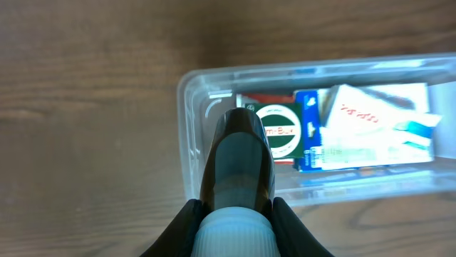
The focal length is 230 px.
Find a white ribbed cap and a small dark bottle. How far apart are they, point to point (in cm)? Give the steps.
White ribbed cap: pixel (235, 234), depth ≈ 7.0 cm
Small dark bottle: pixel (239, 160), depth ≈ 10.0 cm
Gap across the image ≈ 1.8 cm
Depth gap = 10.0 - 7.0 = 3.0 cm
Straight-line distance = √(gap across the image² + depth gap²) = √(1.8² + 3.0²) = 3.5 cm
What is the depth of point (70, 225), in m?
0.303
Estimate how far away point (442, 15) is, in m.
0.320
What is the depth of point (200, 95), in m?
0.307
